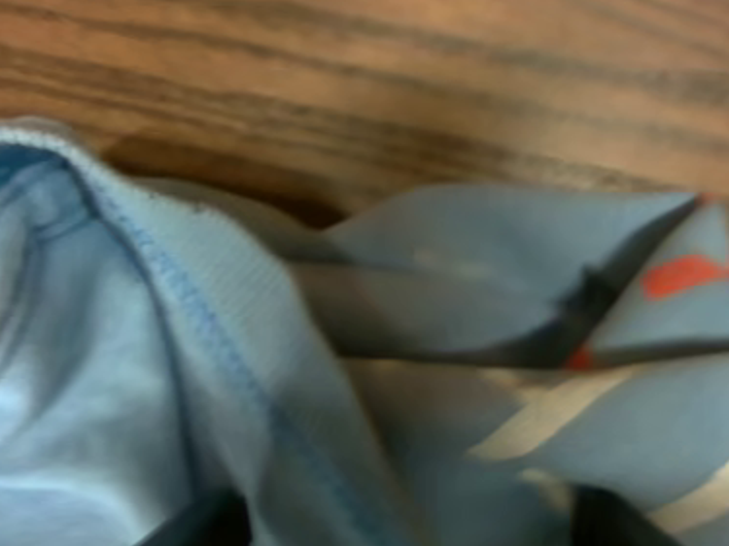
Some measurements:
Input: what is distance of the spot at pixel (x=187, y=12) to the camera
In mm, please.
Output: about 145 millimeters
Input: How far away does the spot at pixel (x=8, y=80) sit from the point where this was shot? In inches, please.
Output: about 6.0 inches
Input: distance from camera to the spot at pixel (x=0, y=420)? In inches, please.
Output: about 4.4 inches
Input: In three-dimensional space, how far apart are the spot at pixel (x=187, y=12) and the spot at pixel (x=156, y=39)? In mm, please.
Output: about 9 millimeters
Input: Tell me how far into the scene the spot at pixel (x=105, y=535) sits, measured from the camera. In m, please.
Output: about 0.109 meters
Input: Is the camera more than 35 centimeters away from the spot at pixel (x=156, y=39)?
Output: no
